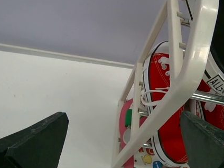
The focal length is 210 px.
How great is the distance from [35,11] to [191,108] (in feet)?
1.415

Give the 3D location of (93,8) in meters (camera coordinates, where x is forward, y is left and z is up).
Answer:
(0.512, 0.043, 0.181)

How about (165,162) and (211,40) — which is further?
(165,162)

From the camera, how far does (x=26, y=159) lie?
0.309 ft

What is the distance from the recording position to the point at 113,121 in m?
0.549

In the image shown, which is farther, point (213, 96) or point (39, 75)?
point (39, 75)

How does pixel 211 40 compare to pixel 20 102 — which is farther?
pixel 20 102

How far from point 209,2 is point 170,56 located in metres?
0.069

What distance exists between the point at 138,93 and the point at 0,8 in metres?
0.395

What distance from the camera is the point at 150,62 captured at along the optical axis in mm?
388

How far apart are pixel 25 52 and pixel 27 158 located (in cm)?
57.6

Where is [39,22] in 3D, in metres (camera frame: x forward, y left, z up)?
(0.551, 0.183, 0.158)

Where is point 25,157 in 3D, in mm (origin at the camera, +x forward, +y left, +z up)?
(94, 38, -32)

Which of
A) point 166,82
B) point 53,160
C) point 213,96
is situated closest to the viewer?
point 53,160

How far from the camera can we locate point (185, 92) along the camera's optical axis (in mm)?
187

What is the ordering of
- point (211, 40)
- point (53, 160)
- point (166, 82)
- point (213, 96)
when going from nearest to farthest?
point (53, 160) → point (211, 40) → point (213, 96) → point (166, 82)

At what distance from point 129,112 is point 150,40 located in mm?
191

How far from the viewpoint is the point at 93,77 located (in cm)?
61.6

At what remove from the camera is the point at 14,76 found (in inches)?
22.30

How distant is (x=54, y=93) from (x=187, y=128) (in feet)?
1.569

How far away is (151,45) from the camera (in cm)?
38.0

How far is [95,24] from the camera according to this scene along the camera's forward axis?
1.807 ft

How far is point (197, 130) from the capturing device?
0.349 ft
